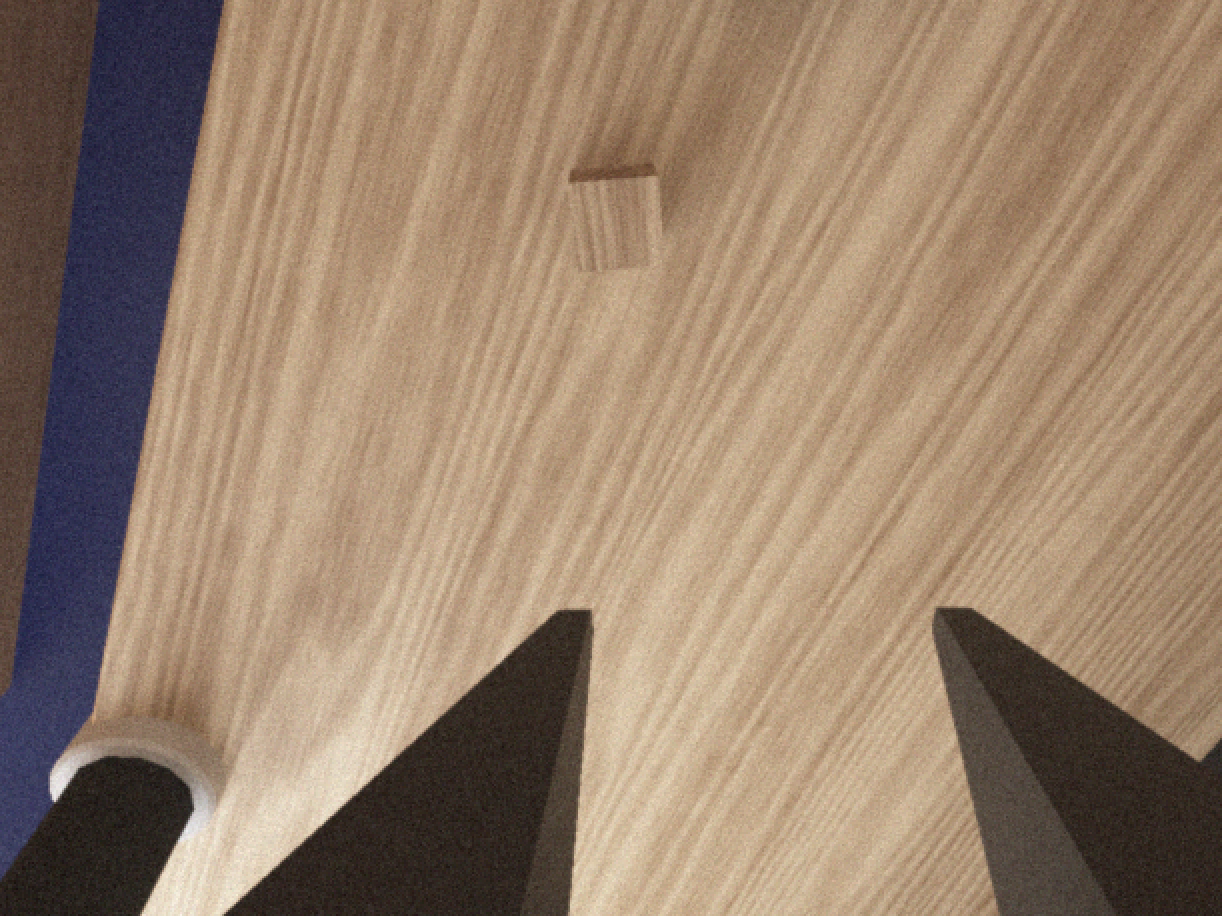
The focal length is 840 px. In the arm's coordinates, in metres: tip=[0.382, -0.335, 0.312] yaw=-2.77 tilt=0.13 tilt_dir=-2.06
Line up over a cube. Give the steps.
Cube: at (617, 217)
Going straight down, the gripper lands at: (654, 234)
Offset right in the picture ≈ -0.015 m
Offset up in the picture ≈ 0.007 m
Picture right, in the arm's axes = (cos(yaw), sin(yaw)) = (cos(-2.77), sin(-2.77)) = (-0.932, -0.363)
Picture up, in the arm's axes = (-sin(yaw), cos(yaw)) = (0.363, -0.932)
Move = offset right × picture right + offset up × picture up = -0.015 × (-0.932, -0.363) + 0.007 × (0.363, -0.932) = (0.017, -0.001) m
Target = tip + move = (0.382, -0.335) + (0.017, -0.001) = (0.399, -0.336) m
Length of the move = √(0.017² + (-0.001)²) = 0.017 m
Lined up before the move (within 0.02 m)? 0.017 < 0.02, so yes
